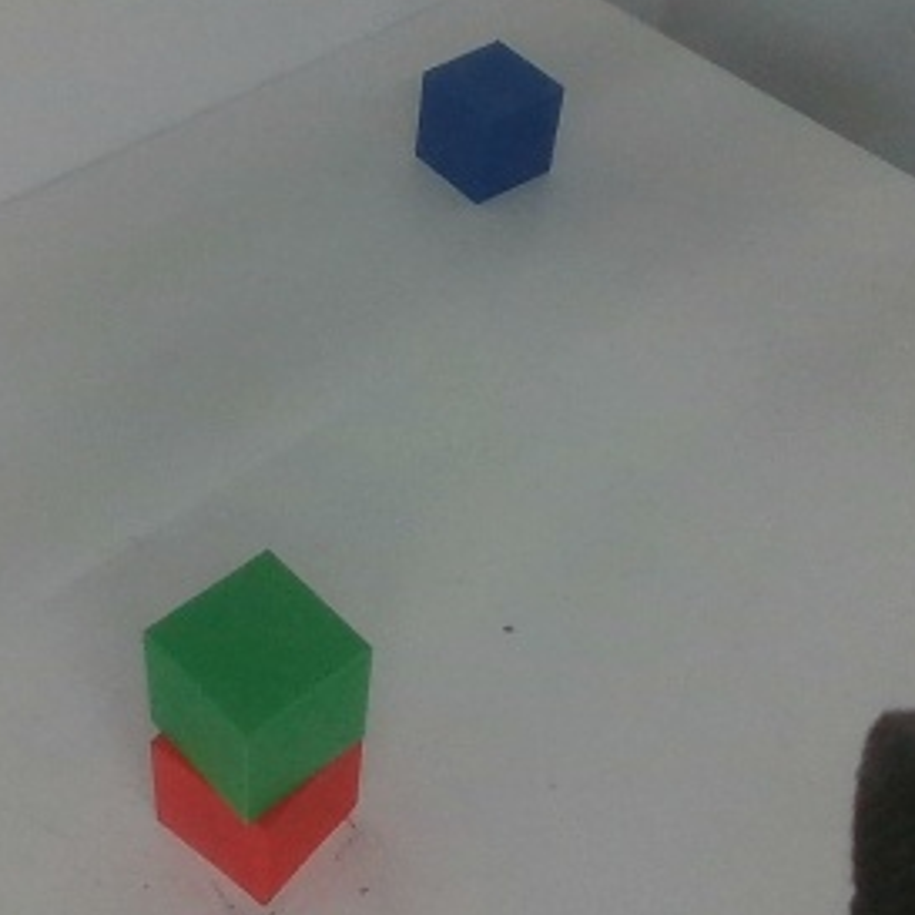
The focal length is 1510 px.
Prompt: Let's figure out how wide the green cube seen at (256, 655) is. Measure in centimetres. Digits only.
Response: 6.6

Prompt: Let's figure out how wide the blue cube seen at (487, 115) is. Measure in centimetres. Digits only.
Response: 7.9

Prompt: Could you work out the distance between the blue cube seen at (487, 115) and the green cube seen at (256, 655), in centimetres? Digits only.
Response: 36.7

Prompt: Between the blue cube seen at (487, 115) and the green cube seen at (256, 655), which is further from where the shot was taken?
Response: blue cube

